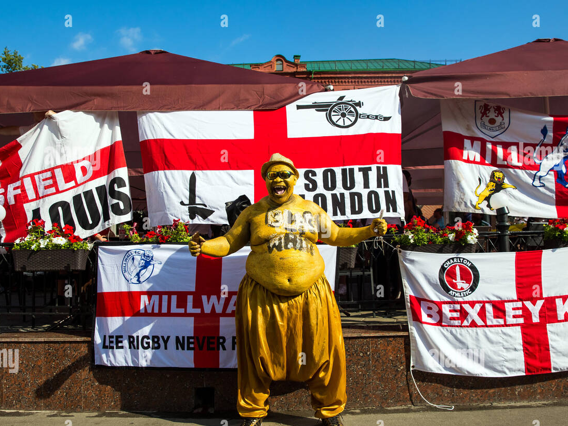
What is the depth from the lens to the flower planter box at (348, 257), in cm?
505.5
